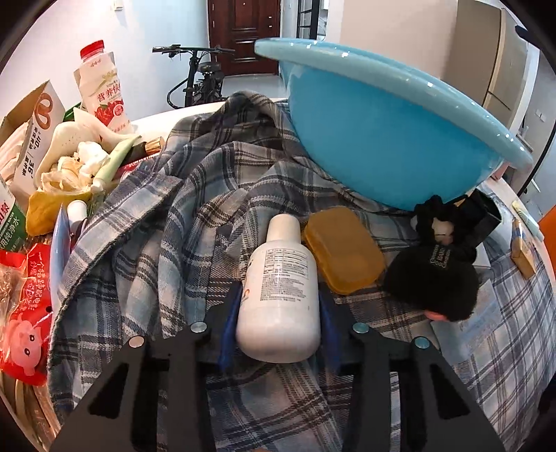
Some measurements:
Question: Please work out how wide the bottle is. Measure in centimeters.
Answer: 3.6

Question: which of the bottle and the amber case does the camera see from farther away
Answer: amber case

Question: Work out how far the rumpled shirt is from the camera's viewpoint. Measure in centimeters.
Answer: 13.9

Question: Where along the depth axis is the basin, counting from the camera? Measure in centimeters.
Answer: 10.8

